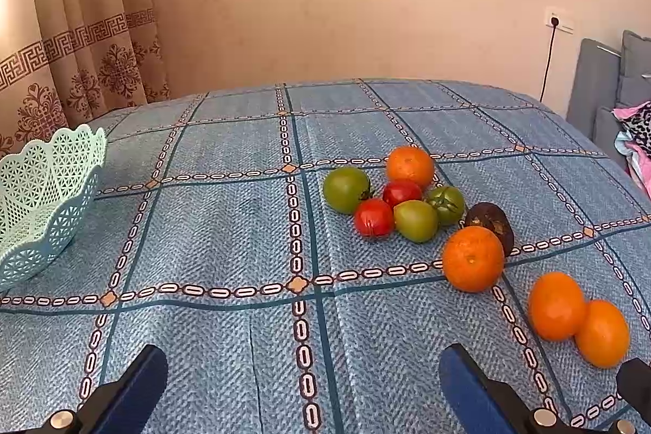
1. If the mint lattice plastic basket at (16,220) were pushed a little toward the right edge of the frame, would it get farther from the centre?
no
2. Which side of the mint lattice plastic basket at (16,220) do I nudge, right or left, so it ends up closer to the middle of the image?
left
